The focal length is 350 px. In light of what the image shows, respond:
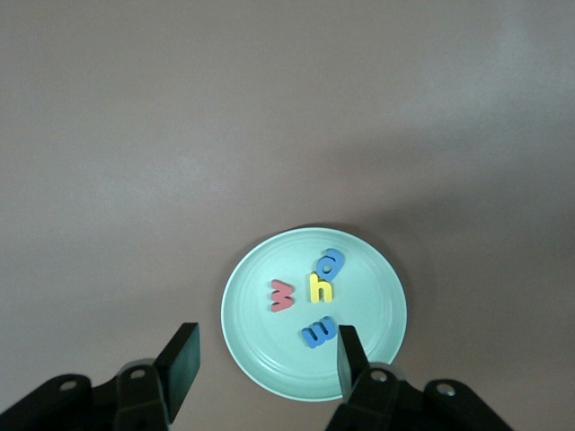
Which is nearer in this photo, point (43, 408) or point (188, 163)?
point (43, 408)

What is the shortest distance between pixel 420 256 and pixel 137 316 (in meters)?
0.332

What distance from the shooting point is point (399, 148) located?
371 millimetres

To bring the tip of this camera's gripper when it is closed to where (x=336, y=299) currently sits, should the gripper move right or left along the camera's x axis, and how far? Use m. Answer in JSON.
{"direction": "right", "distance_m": 0.062}

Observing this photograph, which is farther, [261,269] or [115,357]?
[115,357]

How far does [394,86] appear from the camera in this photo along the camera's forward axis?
1.186 ft

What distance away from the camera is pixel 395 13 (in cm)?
35.1

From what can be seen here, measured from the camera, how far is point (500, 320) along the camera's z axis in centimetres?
39.7

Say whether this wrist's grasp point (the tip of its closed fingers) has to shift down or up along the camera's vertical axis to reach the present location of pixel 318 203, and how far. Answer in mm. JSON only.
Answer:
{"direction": "up", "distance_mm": 80}

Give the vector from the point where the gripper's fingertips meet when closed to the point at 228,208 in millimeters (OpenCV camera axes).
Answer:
(-58, -74, 221)

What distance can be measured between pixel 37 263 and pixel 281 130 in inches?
12.59

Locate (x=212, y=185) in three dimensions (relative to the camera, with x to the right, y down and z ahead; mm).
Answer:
(-85, -37, 382)

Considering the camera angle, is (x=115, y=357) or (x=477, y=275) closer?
(x=477, y=275)

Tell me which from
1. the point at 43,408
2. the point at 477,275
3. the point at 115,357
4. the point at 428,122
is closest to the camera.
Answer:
the point at 43,408

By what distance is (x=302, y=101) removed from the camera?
36.6 cm

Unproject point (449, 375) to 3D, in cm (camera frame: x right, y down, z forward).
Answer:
(18.9, 18.6, 40.9)

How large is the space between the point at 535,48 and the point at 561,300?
0.276 metres

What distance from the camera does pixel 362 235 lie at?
386mm

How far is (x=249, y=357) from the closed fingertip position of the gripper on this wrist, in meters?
0.252

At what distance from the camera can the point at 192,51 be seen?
361mm

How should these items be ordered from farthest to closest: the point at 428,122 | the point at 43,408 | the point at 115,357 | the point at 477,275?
the point at 115,357, the point at 477,275, the point at 428,122, the point at 43,408

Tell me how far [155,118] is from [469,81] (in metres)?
0.332

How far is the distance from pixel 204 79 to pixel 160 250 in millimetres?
194

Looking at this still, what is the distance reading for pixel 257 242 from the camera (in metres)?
0.390

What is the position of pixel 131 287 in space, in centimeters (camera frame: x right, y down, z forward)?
(-18.4, 7.9, 40.1)

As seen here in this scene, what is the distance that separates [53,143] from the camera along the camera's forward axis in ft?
1.239

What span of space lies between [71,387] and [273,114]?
0.315m
